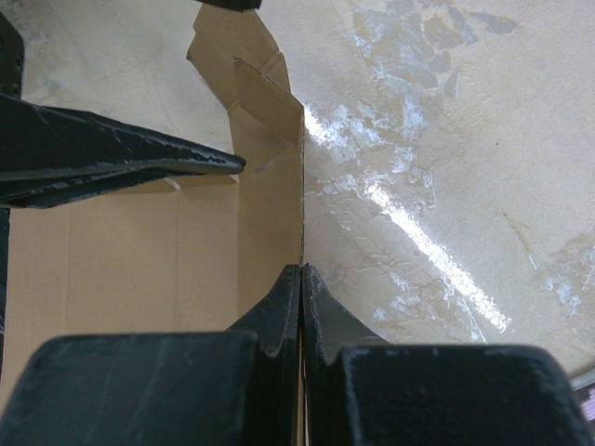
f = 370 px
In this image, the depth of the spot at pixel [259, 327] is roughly 3 in.
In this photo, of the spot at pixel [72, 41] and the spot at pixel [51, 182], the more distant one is the spot at pixel [72, 41].
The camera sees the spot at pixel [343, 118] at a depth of 11 in.
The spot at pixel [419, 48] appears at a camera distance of 10 in.
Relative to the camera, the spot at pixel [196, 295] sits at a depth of 11 in.
